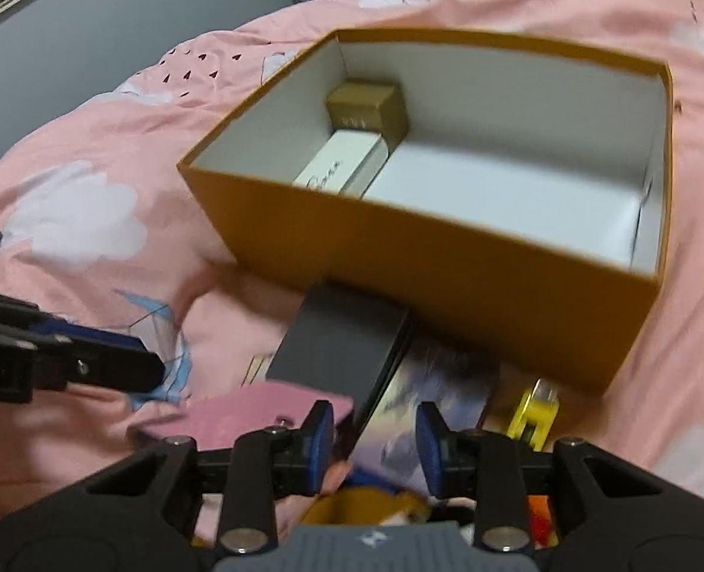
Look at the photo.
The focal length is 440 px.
As the crow flies, the yellow toy near (536, 411) to the spot at pixel (439, 387) is 60 millimeters.
The white box near (345, 164) appears at a camera distance of 376 millimeters.
From where the picture was taken, the spot at pixel (305, 73) is about 364 millimeters away.
From the viewpoint of this photo, the gold box near (366, 107) is 377 millimeters away.
